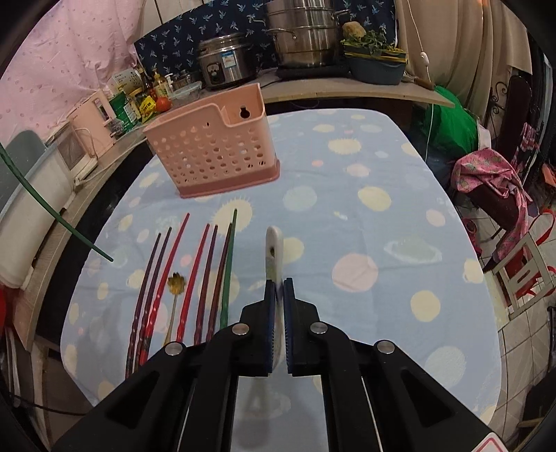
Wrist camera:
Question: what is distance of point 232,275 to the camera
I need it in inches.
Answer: 9

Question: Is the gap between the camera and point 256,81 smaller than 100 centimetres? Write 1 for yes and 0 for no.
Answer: 1

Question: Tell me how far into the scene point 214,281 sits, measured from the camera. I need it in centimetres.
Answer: 24

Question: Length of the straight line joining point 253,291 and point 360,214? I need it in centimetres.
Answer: 16

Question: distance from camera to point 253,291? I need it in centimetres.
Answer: 22

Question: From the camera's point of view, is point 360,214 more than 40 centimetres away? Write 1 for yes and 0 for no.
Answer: 0

